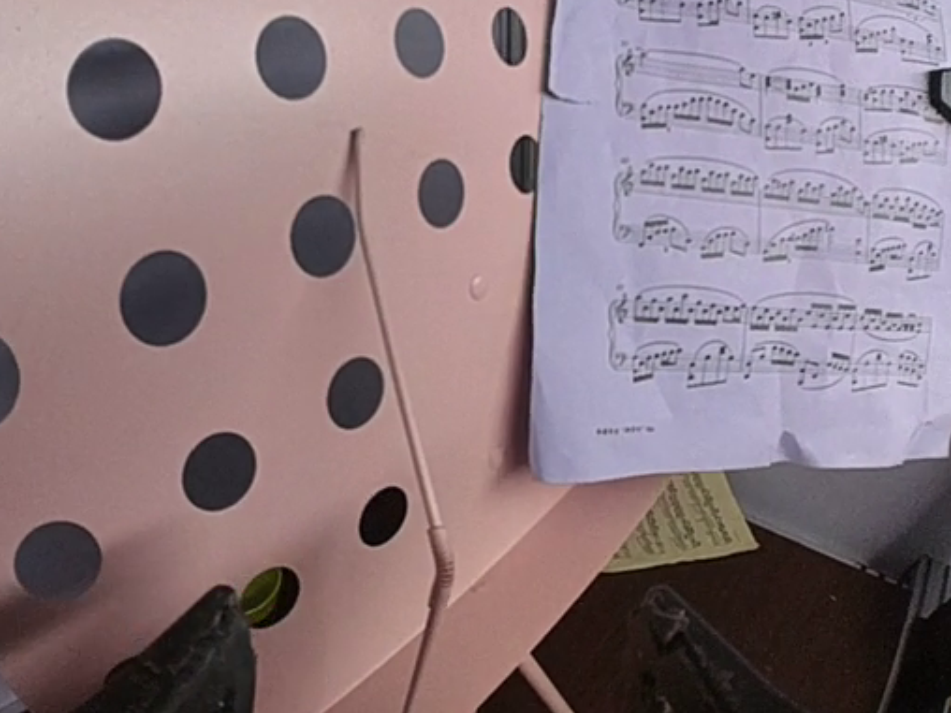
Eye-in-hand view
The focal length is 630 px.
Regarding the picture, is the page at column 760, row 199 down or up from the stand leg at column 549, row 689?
up
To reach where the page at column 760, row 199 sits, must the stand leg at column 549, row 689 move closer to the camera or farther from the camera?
closer
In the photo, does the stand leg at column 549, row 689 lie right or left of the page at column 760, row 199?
left
